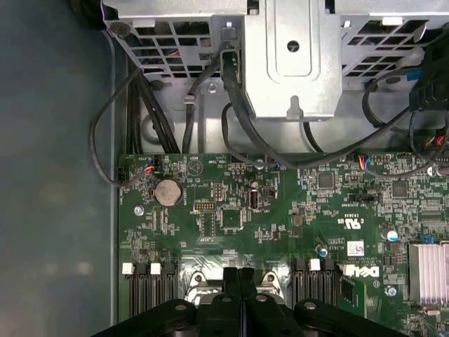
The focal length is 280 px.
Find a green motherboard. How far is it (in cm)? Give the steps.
Pixel: (339, 235)
Endpoints: (118, 241), (444, 247)
Apparent span = √((444 - 118)² + (247 - 241)²) = 326 px
Actual span ≈ 24.7 cm
Distance = focal length × actual span / apparent span = 280 × 24.7 / 326 = 21.2 cm
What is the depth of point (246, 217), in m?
0.22
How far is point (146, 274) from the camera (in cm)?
20.4
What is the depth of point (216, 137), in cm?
23.3
